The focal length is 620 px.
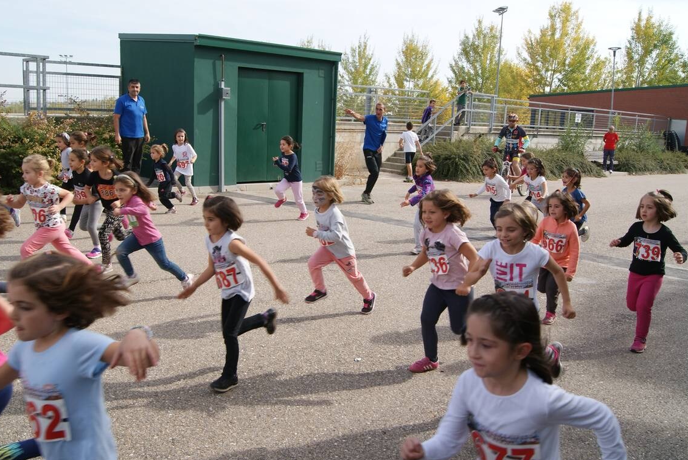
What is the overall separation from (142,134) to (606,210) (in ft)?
35.8

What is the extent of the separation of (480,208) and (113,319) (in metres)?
9.97

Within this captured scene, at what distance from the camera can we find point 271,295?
22.3 feet

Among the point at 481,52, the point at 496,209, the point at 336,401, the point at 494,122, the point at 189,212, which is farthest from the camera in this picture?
the point at 481,52

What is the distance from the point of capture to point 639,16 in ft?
164

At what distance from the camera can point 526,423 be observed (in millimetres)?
2200

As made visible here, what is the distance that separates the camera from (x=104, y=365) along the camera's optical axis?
227 centimetres

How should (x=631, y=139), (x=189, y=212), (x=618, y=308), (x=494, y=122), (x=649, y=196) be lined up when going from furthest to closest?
(x=631, y=139) → (x=494, y=122) → (x=189, y=212) → (x=618, y=308) → (x=649, y=196)

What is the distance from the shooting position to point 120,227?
295 inches

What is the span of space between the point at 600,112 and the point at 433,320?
38380 mm

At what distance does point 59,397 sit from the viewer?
7.32 feet

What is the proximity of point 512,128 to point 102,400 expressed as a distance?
14754 millimetres

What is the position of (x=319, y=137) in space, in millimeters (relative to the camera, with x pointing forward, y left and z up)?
(17041, 665, 2513)

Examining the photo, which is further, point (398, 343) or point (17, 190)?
point (17, 190)

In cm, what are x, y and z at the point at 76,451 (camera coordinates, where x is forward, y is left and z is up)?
(226, 97, -81)

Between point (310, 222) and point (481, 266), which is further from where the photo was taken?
point (310, 222)

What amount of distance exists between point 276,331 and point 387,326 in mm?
1065

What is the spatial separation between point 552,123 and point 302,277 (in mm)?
27611

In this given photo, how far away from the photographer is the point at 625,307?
6930 mm

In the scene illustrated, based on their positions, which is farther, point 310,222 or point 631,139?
point 631,139

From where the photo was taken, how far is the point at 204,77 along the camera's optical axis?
47.4 feet

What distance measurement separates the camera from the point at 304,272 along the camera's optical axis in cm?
782

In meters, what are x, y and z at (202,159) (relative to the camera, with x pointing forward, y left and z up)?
(14.64, 3.32, 1.66)
